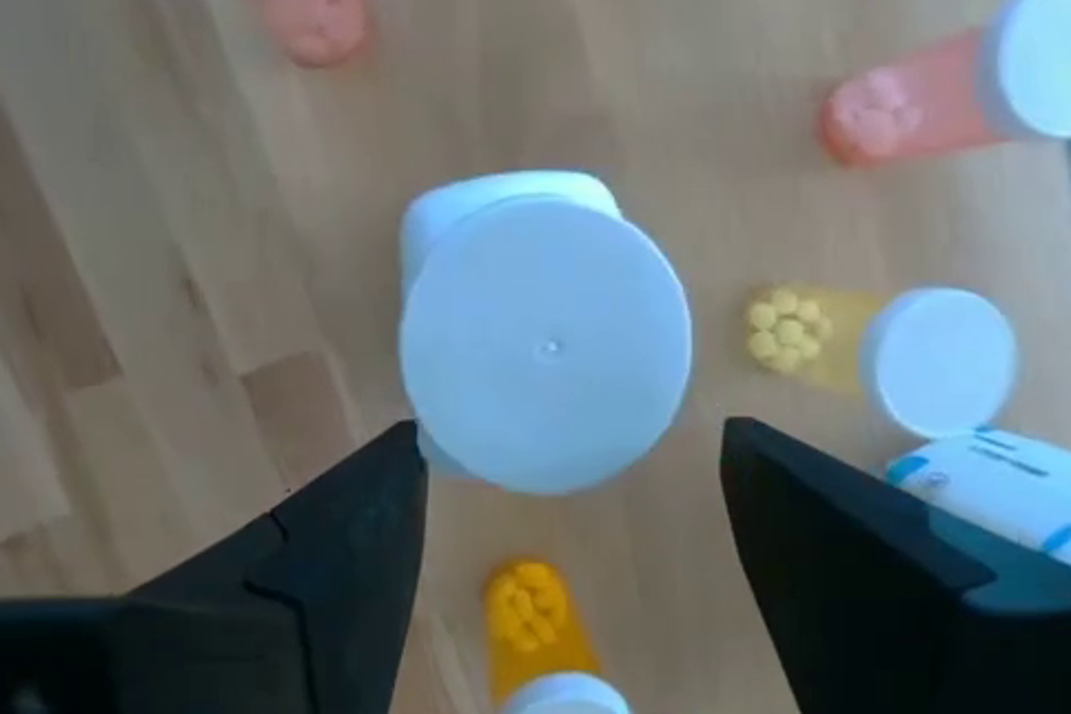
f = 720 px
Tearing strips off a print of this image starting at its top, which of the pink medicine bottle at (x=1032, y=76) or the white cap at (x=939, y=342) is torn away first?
the pink medicine bottle
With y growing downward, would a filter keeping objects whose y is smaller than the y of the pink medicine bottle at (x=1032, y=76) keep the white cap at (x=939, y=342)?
no
